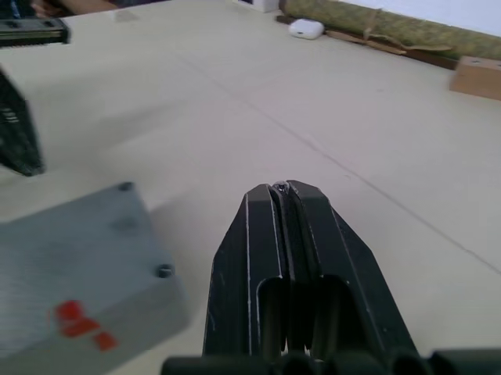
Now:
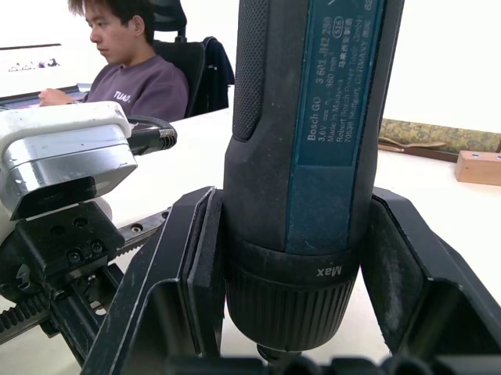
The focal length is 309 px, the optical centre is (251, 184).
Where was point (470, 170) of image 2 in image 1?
[465, 78]
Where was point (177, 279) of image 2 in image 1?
on the gripper
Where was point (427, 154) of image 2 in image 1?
[428, 59]
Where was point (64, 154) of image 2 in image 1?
out of view
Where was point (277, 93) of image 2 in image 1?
out of view
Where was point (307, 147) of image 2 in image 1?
out of view
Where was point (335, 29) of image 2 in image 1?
out of view
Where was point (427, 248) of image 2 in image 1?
on the gripper
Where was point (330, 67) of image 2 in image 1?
out of view
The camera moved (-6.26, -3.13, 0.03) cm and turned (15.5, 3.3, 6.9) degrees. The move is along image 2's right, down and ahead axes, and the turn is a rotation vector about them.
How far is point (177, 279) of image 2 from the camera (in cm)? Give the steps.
Match in image 1: it moves with the camera, so can't triangulate
Depth ≈ 5.7 cm
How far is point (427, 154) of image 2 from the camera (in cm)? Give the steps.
Match in image 1: (428, 59)
Lens distortion: small
Without the rotation = (428, 59) rotated by (-15.5, -3.3, -6.9) degrees = (384, 134)
Parallax in x = 384 − 427 = -43 px
Pixels from centre = 384 − 251 = 133 px
Depth = (focal length × move right − pixels from centre × move ahead) ÷ parallax = (309 × (-6.26) − 133 × 0.03) ÷ (-43) = (-1934.34 − 3.99) ÷ (-43) = -1938.33 ÷ (-43) = 45.1 cm
